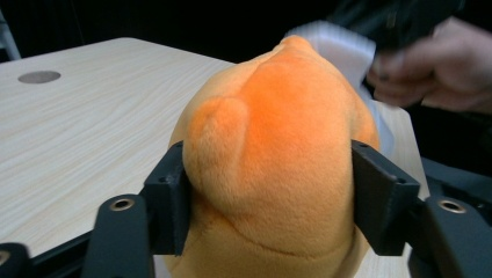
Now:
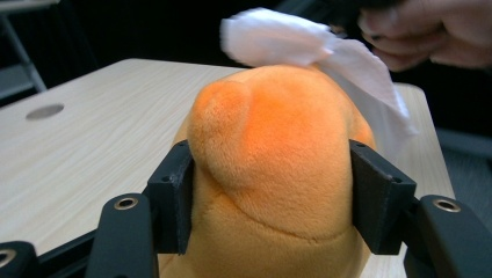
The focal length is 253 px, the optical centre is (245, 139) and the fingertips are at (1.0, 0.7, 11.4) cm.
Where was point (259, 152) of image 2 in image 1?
[328, 140]
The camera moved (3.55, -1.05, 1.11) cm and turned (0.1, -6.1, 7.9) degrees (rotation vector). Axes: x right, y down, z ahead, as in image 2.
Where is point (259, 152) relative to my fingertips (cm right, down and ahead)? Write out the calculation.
In image 1: (328, 140)
Lens distortion: small
With the camera's turn undone = (328, 140) rotated by (-0.1, 6.1, -7.9) degrees = (358, 127)
Disparity in x = 358 - 259 = 99 px
Pixels from centre = 358 - 245 = 113 px
Depth = (focal length * move right - pixels from centre * move ahead) / disparity = (253 * 3.55 - 113 * 1.11) / 99 = (898.15 - 125.43) / 99 = 772.72 / 99 = 7.8 cm
Right of the camera = (x - centre x) * depth / focal length = (259 - 245) * 7.8 / 253 = 0.4 cm
Down from the camera = (y - centre y) * depth / focal length = (152 - 139) * 7.8 / 253 = 0.4 cm
Offset = (right, down, depth) - fingertips = (0.4, 0.4, 7.8) - (1.0, 0.7, 11.4) = (-0.6, -0.3, -3.6) cm
Is that point where the fingertips would close? maybe
